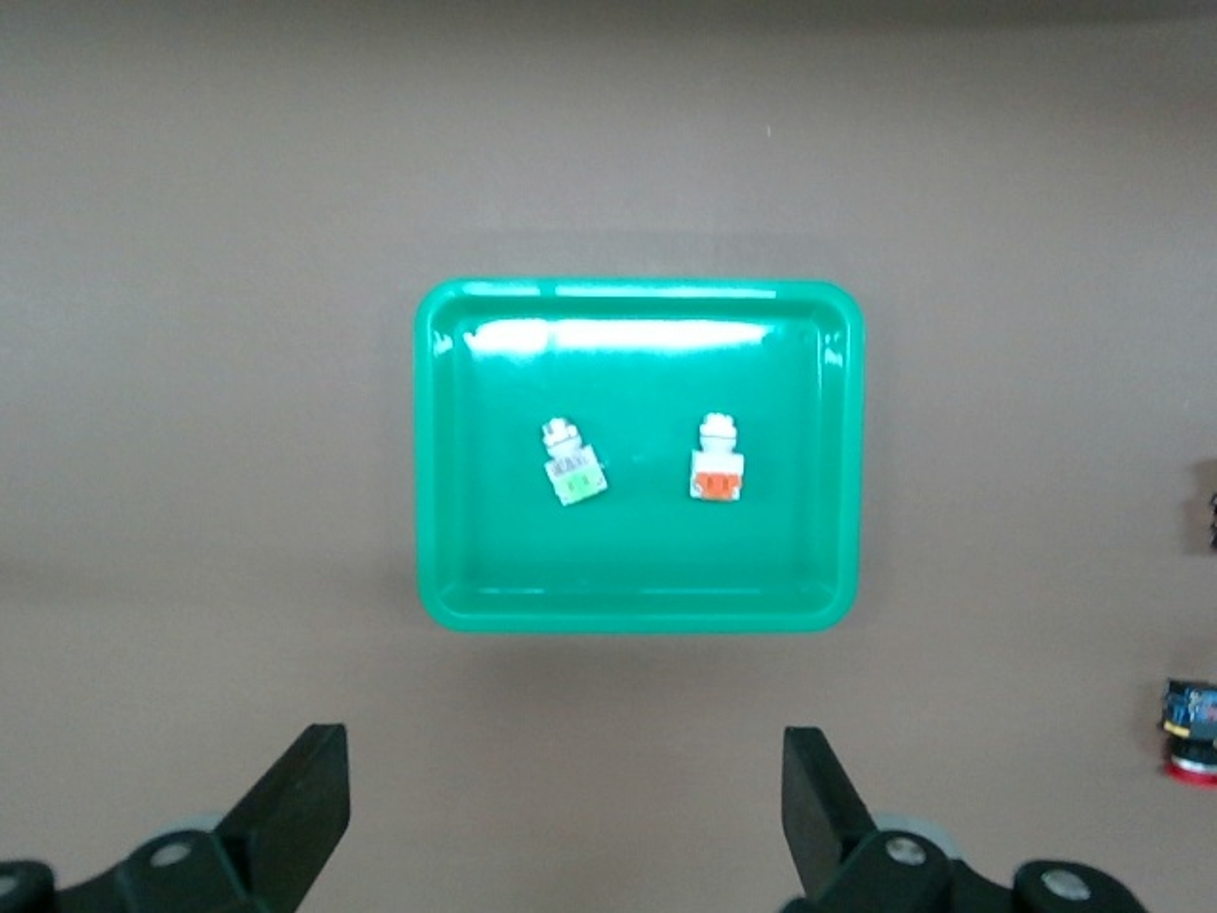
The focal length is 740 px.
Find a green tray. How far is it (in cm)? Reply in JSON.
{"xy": [632, 360], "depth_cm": 56.7}
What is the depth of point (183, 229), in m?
0.55
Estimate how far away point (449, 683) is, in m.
0.58
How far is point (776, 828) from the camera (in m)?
0.59
